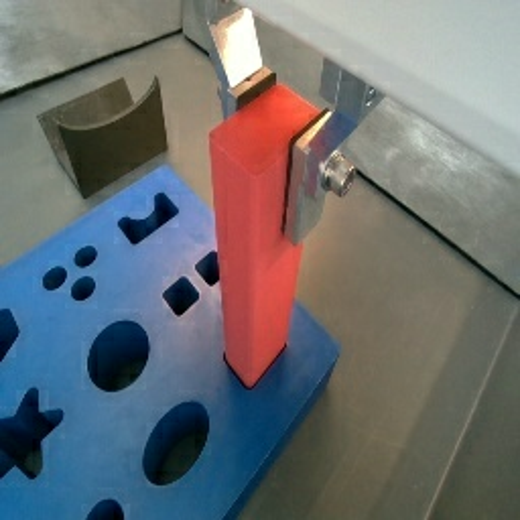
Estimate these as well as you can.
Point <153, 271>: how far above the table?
0.051 m
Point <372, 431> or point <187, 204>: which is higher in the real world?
point <187, 204>
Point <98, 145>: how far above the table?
0.043 m
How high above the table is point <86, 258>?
0.041 m
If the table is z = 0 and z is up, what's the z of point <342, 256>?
0.000 m
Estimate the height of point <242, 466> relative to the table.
0.050 m
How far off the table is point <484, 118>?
0.232 m
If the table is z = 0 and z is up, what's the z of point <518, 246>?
0.026 m
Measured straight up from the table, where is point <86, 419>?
0.051 m
